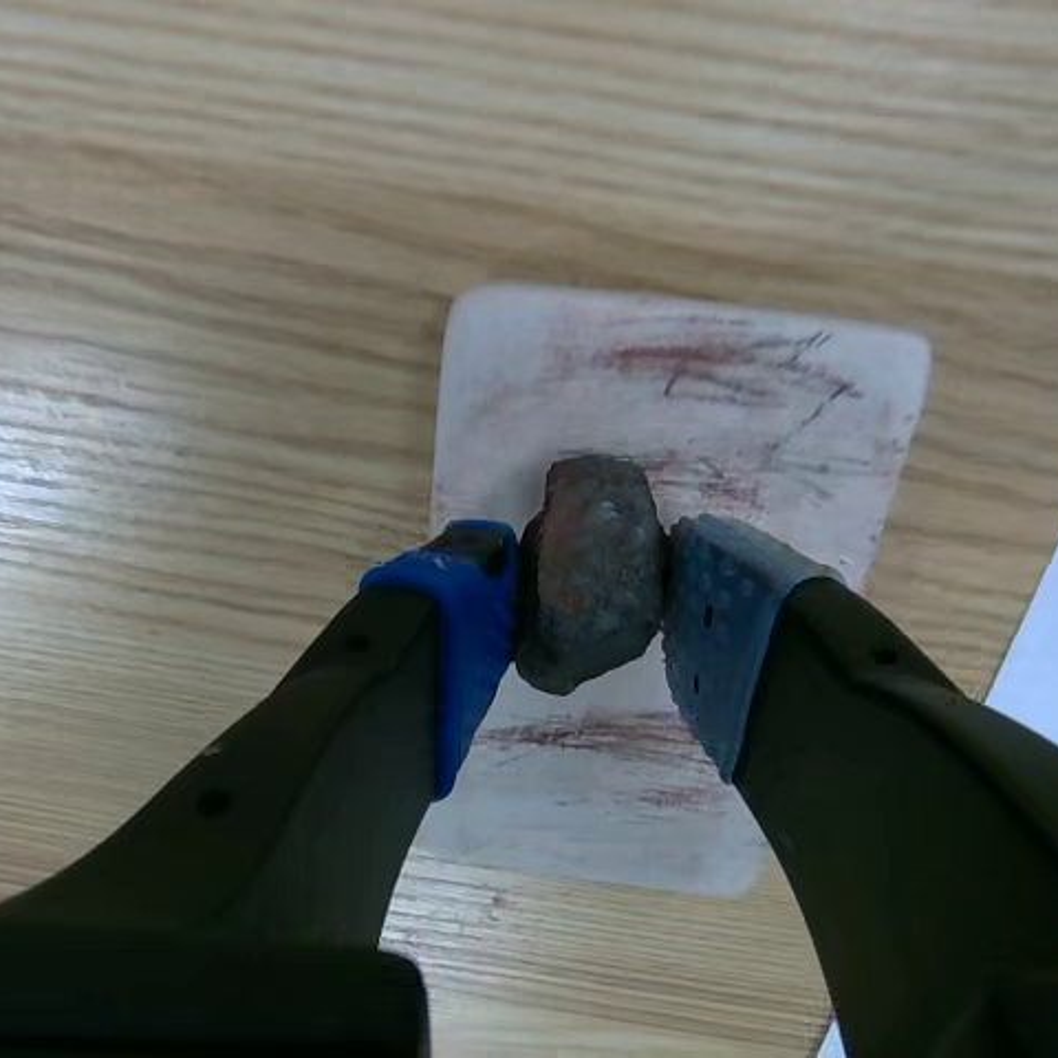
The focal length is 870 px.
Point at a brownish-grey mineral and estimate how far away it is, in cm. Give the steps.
Pixel: (598, 545)
Opposite edges: (521, 571), (664, 579)
Apparent span = √((664 − 521)² + (579 − 571)²) = 143 px
Real span ≈ 2.1 cm
Depth = focal length × real span ÷ apparent span = 870 × 2.1 ÷ 143 = 12.8 cm
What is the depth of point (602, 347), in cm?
11.1
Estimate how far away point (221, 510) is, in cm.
14.1
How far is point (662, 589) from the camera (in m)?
0.129
